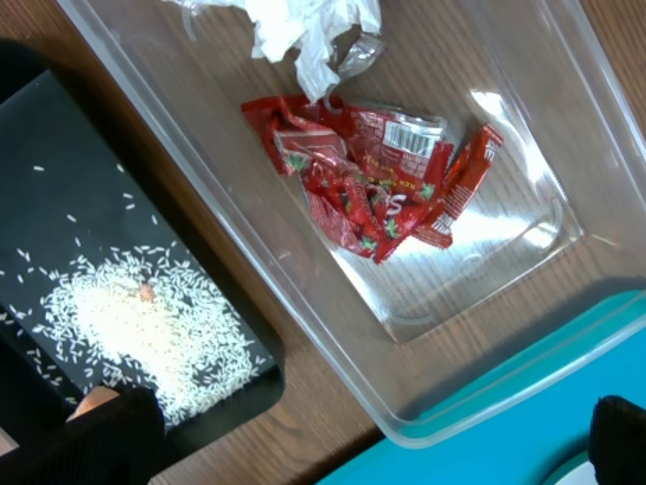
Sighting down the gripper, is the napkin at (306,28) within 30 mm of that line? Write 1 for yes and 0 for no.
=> 0
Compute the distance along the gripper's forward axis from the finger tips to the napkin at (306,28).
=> 19.1 cm
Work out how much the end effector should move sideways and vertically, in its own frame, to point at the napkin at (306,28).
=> left 3.6 cm / up 7.3 cm
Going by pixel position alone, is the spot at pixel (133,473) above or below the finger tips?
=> below
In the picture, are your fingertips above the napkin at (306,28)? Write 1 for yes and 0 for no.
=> 0
